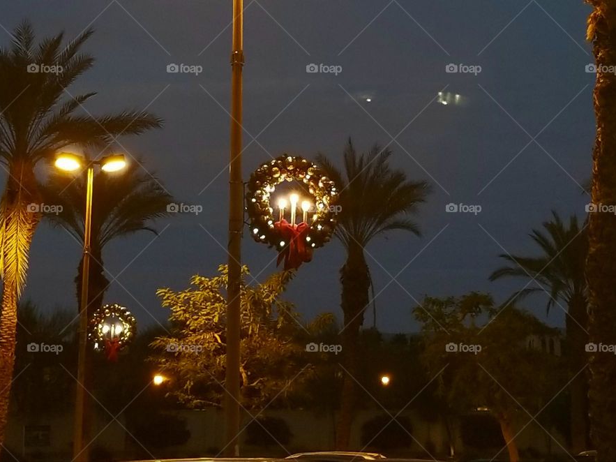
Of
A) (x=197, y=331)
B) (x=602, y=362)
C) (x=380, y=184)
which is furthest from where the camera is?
(x=380, y=184)

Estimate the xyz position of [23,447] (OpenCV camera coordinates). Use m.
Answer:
(-11.19, 8.52, 35.59)

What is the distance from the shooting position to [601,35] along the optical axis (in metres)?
11.1

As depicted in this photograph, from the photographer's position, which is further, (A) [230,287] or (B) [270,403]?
(B) [270,403]

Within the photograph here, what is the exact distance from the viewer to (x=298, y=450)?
36189 mm

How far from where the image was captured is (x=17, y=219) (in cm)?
2121

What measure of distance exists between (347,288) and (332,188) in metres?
15.1

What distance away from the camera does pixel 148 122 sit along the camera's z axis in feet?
73.4

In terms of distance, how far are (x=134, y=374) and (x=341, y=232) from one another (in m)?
17.3

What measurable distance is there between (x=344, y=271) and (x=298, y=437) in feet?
41.2

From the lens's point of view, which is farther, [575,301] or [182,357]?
[575,301]

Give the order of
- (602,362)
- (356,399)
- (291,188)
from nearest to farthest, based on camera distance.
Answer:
(602,362), (291,188), (356,399)

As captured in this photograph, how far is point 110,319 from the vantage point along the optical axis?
2100 cm

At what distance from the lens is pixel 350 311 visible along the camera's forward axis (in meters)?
28.2

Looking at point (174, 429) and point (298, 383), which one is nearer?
point (298, 383)

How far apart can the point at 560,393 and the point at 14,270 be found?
22293 millimetres

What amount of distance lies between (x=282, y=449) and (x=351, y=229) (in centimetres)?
1256

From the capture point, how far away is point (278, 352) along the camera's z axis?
62.6ft

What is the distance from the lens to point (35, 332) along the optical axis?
42.0m

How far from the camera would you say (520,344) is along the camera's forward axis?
31090 millimetres

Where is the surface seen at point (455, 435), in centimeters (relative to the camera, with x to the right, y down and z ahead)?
(632, 875, 3864)

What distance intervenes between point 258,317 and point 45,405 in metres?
22.0

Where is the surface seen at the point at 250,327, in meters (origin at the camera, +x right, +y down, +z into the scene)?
(-1.21, 2.04, 19.14)
